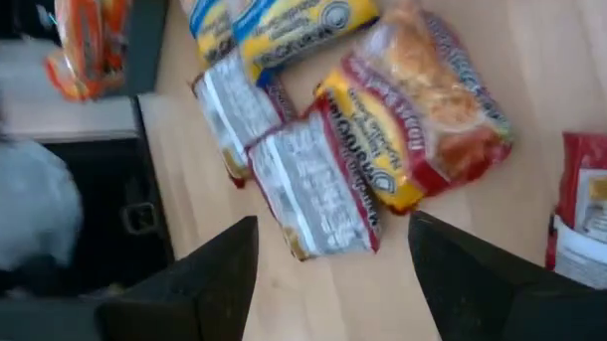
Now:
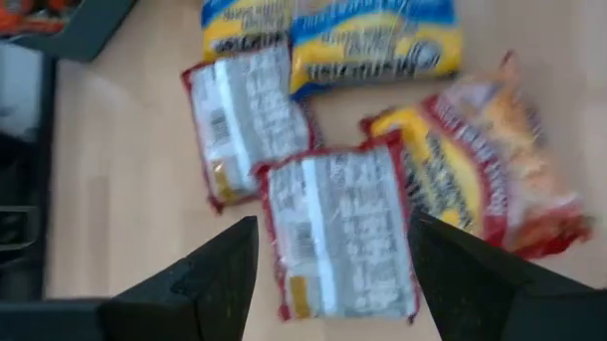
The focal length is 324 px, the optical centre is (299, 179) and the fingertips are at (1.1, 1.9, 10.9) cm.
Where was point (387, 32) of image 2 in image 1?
[297, 8]
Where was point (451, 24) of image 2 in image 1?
out of view
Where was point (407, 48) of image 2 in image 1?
[318, 15]
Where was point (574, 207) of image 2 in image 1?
[484, 127]
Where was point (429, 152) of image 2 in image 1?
[353, 106]
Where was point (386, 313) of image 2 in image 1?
[352, 248]
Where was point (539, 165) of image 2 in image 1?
[439, 97]
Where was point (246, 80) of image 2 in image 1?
[223, 82]
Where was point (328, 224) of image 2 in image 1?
[294, 184]
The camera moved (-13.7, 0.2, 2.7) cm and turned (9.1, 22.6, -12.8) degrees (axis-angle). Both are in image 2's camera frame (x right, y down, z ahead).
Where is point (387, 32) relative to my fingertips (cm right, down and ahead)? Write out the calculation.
Same point in image 1: (297, 8)
Lens distortion: small
Corrected for the turn = (297, 8) rotated by (-9.1, -22.6, 12.8) degrees = (201, 51)
Disparity in x = 201 - 387 = -186 px
Pixels from centre = 201 - 299 = -98 px
Depth = (focal length * move right - pixels from centre * move ahead) / disparity = (324 * (-13.7) - (-98) * 2.7) / (-186) = (-4438.8 - (-264.6)) / (-186) = -4174.2 / (-186) = 22.4 cm
Right of the camera = (x - centre x) * depth / focal length = (387 - 299) * 22.4 / 324 = 6.1 cm
Down from the camera = (y - centre y) * depth / focal length = (32 - 179) * 22.4 / 324 = -10.2 cm
From the fingertips = (right, down, depth) - fingertips = (6.1, -10.2, 22.4) - (1.1, 1.9, 10.9) = (5.0, -12.1, 11.5) cm
Is that point where the fingertips would close? no
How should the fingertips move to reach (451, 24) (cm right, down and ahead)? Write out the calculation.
Same point in image 1: out of view, so can't triangulate
Depth ~ 22.4 cm
Right of the camera ~ 10.6 cm
Down from the camera ~ -10.9 cm
From the fingertips = (right, down, depth) - fingertips = (10.6, -10.9, 22.4) - (1.1, 1.9, 10.9) = (9.5, -12.8, 11.5) cm
Is that point where the fingertips would close? no
